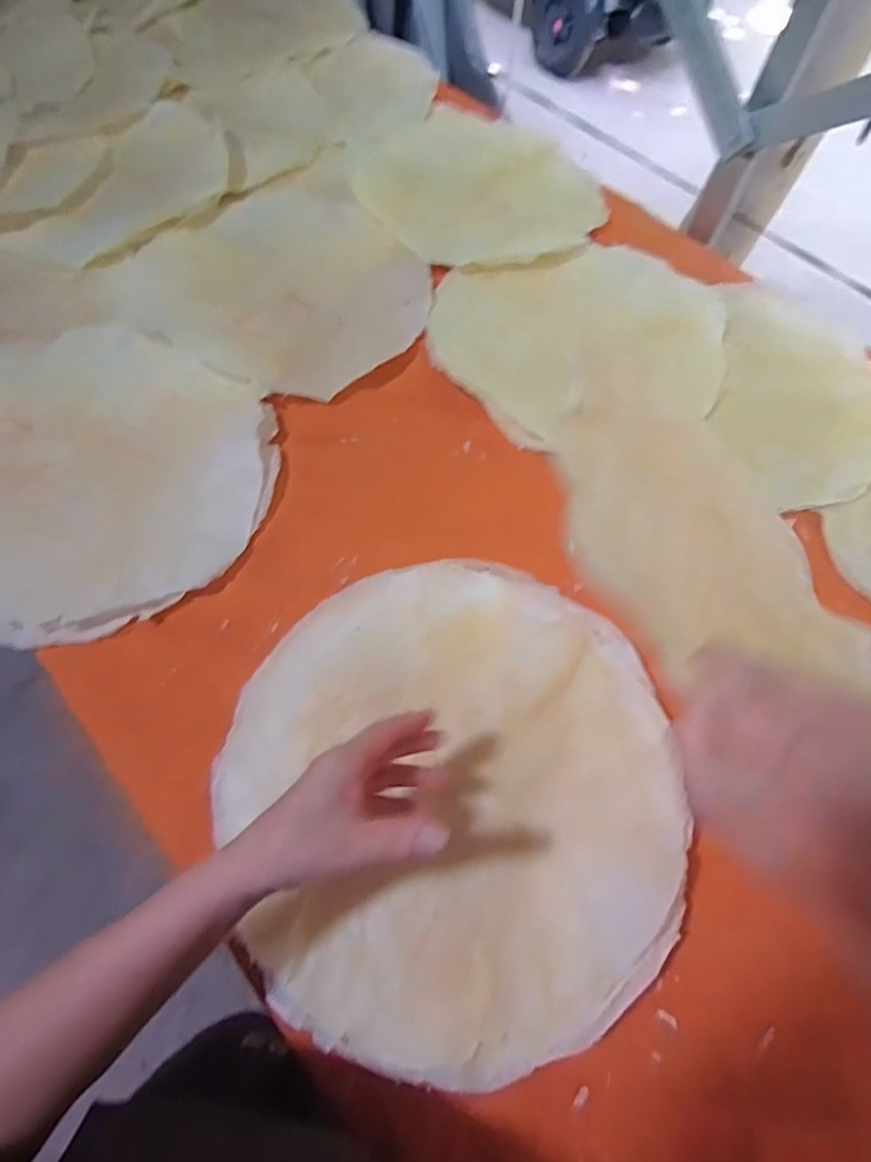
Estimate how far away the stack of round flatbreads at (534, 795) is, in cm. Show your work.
Opposite edges: (450, 559), (450, 1093)
True size ≈ 43.2 cm
Size in the image = 1093 − 559 = 534 px
Focal length ≈ 590 px
Depth = focal length × true size ÷ size in the image = 590 × 43.2 ÷ 534 = 47.7 cm
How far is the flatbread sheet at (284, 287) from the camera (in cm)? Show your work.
Opposite edges: (118, 314), (345, 186)
True size ≈ 32.3 cm
Size in the image = √((345 − 118)² + (314 − 186)²) = 261 px
Depth = focal length × true size ÷ size in the image = 590 × 32.3 ÷ 261 = 73.0 cm
